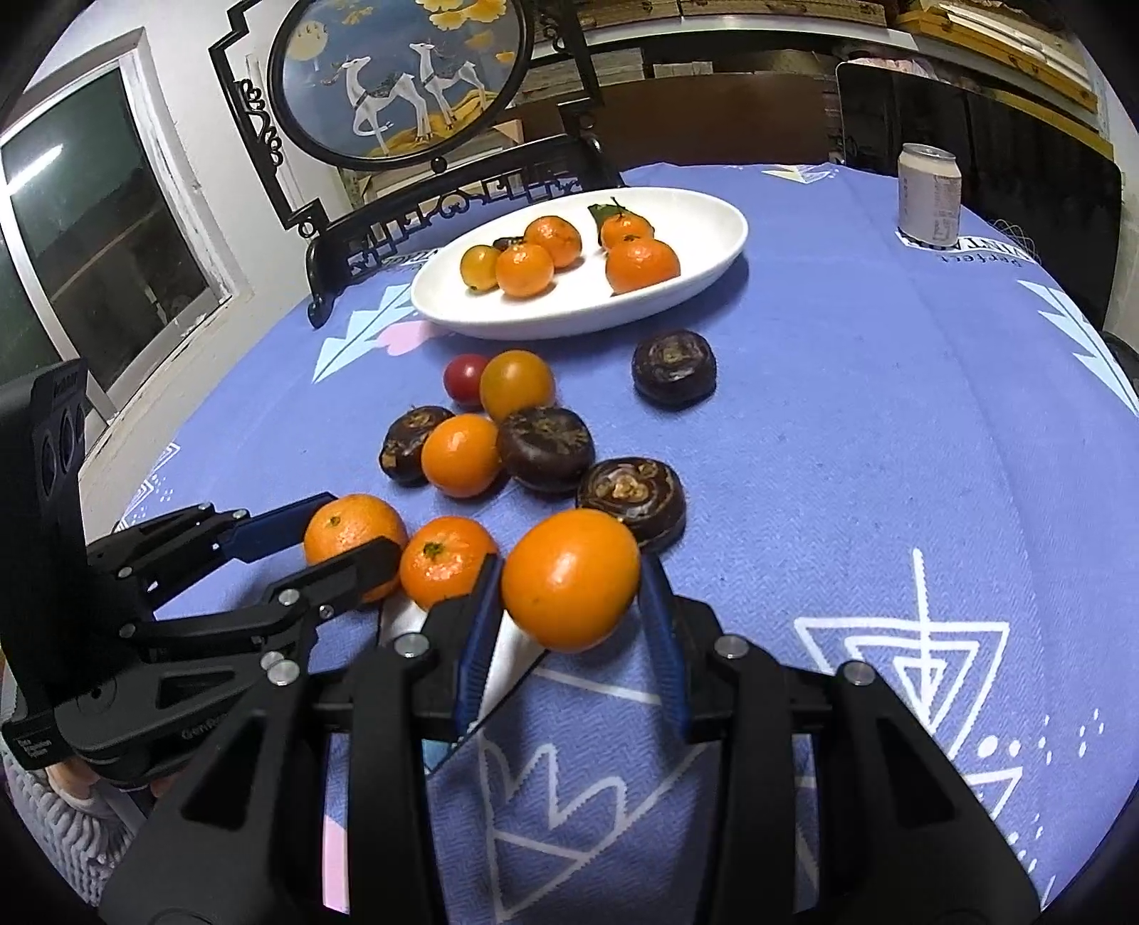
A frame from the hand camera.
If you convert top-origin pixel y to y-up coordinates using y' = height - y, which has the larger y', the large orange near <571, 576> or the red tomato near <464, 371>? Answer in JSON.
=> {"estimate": "the red tomato"}
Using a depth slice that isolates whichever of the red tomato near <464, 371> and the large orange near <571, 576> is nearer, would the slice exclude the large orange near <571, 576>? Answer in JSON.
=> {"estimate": "no"}
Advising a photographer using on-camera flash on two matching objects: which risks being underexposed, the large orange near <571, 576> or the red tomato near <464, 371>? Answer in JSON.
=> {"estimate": "the red tomato"}
